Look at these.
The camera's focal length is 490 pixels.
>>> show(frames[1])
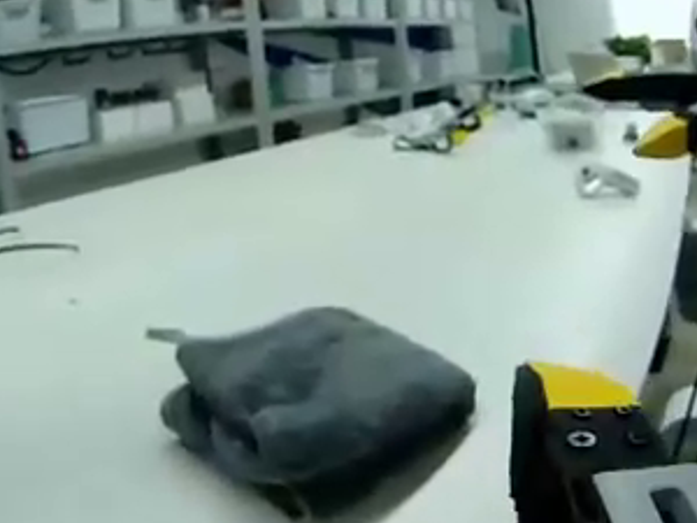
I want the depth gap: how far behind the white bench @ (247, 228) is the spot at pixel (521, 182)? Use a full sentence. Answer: The depth of the spot at pixel (521, 182) exceeds that of the white bench @ (247, 228) by 0.13 m.
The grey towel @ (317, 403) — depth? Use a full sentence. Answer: The camera is separated from the grey towel @ (317, 403) by 0.30 m.
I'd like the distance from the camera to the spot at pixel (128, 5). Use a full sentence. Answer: The camera's distance to the spot at pixel (128, 5) comes out to 1.98 m.
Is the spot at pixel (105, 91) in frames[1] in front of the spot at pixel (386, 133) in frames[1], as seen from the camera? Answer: No
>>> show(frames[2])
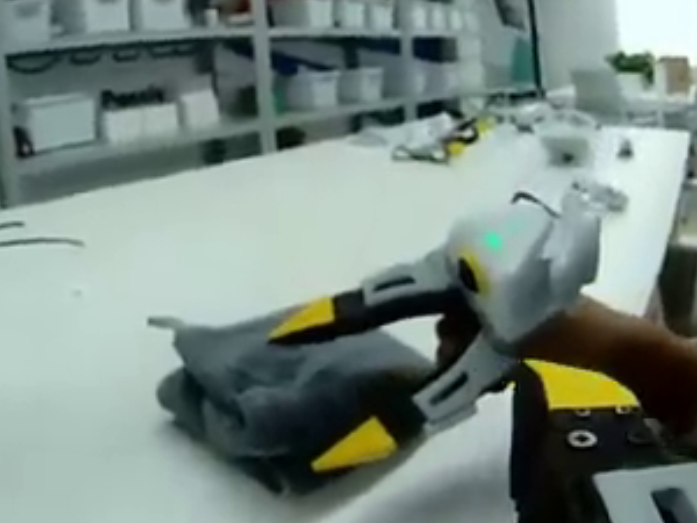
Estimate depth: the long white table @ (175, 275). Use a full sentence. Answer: From where the picture was taken, the long white table @ (175, 275) is about 0.67 m away.
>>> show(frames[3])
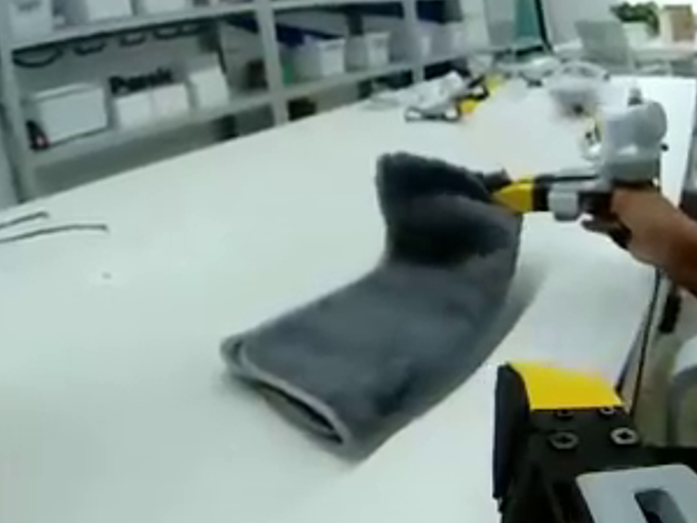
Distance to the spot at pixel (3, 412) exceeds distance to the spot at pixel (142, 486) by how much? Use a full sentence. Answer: The camera's distance to the spot at pixel (3, 412) is greater than its distance to the spot at pixel (142, 486) by 0.06 m.
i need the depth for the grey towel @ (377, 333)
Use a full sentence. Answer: From the lens, the grey towel @ (377, 333) is about 0.42 m away.
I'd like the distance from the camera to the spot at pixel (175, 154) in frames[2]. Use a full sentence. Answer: The camera is separated from the spot at pixel (175, 154) in frames[2] by 2.97 m.
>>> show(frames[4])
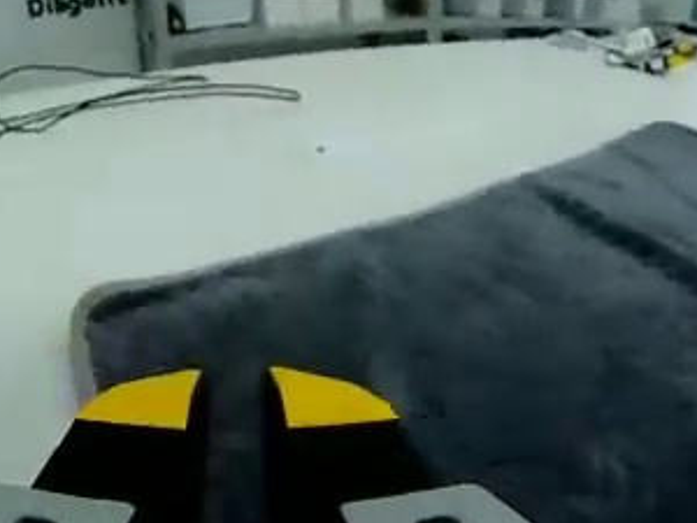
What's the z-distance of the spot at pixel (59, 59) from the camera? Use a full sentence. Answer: The camera's distance to the spot at pixel (59, 59) comes out to 2.02 m.
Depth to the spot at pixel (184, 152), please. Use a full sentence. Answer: From the viewpoint of this photo, the spot at pixel (184, 152) is 0.47 m away.
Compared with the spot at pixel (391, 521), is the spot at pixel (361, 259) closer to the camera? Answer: No
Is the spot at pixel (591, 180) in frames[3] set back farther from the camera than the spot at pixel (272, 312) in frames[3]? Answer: No
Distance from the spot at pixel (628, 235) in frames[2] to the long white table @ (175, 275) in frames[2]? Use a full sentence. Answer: The direct distance between the long white table @ (175, 275) in frames[2] and the spot at pixel (628, 235) in frames[2] works out to 0.72 m.
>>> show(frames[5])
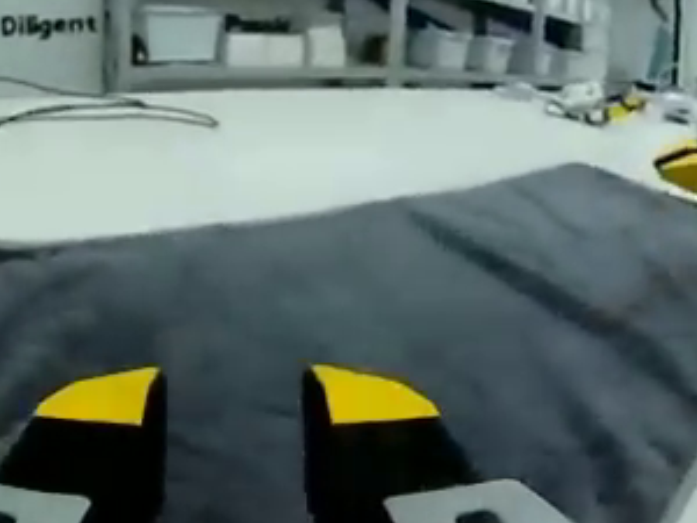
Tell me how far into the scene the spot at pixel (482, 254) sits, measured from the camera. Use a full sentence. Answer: From the viewpoint of this photo, the spot at pixel (482, 254) is 0.35 m away.
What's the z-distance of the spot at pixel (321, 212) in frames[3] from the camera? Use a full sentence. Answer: The camera is separated from the spot at pixel (321, 212) in frames[3] by 0.78 m.
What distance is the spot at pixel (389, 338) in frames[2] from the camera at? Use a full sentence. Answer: The photo places the spot at pixel (389, 338) in frames[2] at a depth of 0.44 m.
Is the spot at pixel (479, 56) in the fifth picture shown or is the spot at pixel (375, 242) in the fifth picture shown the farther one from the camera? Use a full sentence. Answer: Looking at the spot at pixel (479, 56) in the fifth picture shown and the spot at pixel (375, 242) in the fifth picture shown, the one further back is the spot at pixel (479, 56) in the fifth picture shown.
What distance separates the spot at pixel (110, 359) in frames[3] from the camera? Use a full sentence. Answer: The distance from the camera to the spot at pixel (110, 359) in frames[3] is 0.45 m.
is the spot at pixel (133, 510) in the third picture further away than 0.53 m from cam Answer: No
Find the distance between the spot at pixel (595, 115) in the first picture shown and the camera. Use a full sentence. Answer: The depth of the spot at pixel (595, 115) in the first picture shown is 1.12 m.
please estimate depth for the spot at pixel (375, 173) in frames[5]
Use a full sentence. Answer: The camera depth at the spot at pixel (375, 173) in frames[5] is 0.53 m.
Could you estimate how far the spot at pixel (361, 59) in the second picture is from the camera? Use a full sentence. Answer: The estimated depth of the spot at pixel (361, 59) in the second picture from the camera is 4.15 m.
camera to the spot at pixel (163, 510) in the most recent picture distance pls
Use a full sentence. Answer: The distance between the lens and the spot at pixel (163, 510) in the most recent picture is 0.14 m.
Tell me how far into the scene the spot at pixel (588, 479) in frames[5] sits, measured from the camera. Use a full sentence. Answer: The spot at pixel (588, 479) in frames[5] appears at a camera distance of 0.17 m.
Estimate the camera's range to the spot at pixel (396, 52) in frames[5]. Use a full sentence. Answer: The camera depth at the spot at pixel (396, 52) in frames[5] is 2.58 m.
